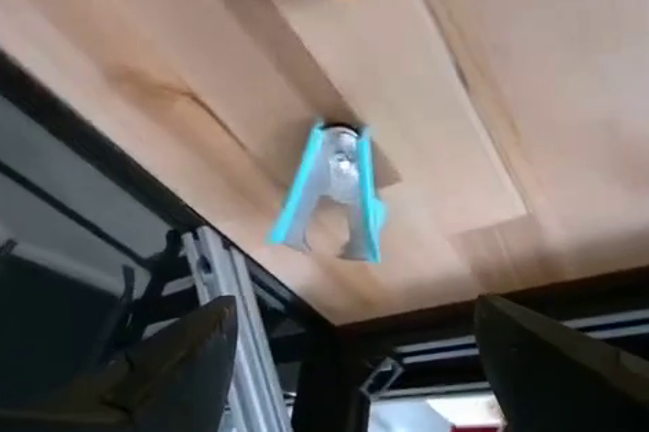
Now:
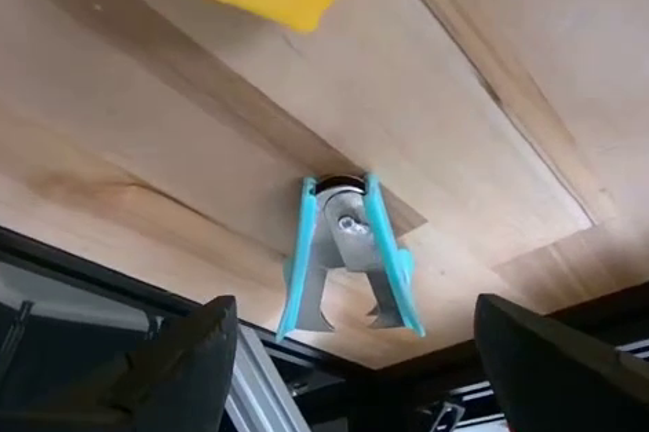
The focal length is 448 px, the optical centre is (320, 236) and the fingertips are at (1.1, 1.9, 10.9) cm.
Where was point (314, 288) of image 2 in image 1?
[304, 212]
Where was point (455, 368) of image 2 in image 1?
[404, 330]
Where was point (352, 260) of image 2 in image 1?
[337, 192]
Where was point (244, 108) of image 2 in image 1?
[286, 52]
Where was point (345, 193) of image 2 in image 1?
[344, 134]
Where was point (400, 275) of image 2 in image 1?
[371, 218]
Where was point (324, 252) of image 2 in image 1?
[317, 183]
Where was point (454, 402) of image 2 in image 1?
[394, 358]
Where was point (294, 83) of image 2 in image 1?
[325, 36]
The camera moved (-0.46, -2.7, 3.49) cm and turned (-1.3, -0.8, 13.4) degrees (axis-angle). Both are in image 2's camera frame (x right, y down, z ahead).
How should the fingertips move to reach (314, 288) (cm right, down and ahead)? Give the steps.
Match in image 1: (304, 212)
Lens distortion: small
With the camera's turn undone = (304, 212) rotated by (1.3, 0.8, -13.4) degrees = (304, 206)
Shift in y = 206 - 288 = -82 px
Pixels from centre = 206 - 236 = -30 px
Depth = (focal length * move down - pixels from centre * move ahead) / shift = (448 * (-2.7) - (-30) * 3.49) / (-82) = (-1209.6 - (-104.7)) / (-82) = -1104.9 / (-82) = 13.5 cm
Right of the camera = (x - centre x) * depth / focal length = (314 - 320) * 13.5 / 448 = -0.2 cm
Down from the camera = (y - centre y) * depth / focal length = (288 - 236) * 13.5 / 448 = 1.6 cm
From the fingertips = (right, down, depth) - fingertips = (-0.2, 1.6, 13.5) - (1.1, 1.9, 10.9) = (-1.3, -0.3, 2.6) cm
Between the fingers? no
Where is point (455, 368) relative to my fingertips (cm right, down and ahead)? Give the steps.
Match in image 1: (404, 330)
Lens distortion: small
With the camera's turn undone = (404, 330) rotated by (1.3, 0.8, -13.4) degrees = (428, 297)
Shift in y = 297 - 368 = -71 px
Pixels from centre = 297 - 236 = 61 px
Depth = (focal length * move down - pixels from centre * move ahead) / shift = (448 * (-2.7) - 61 * 3.49) / (-71) = (-1209.6 - 212.89) / (-71) = -1422.49 / (-71) = 20.0 cm
Right of the camera = (x - centre x) * depth / focal length = (455 - 320) * 20.0 / 448 = 6.0 cm
Down from the camera = (y - centre y) * depth / focal length = (368 - 236) * 20.0 / 448 = 5.9 cm
From the fingertips = (right, down, depth) - fingertips = (6.0, 5.9, 20.0) - (1.1, 1.9, 10.9) = (4.9, 4.0, 9.1) cm
Between the fingers? no
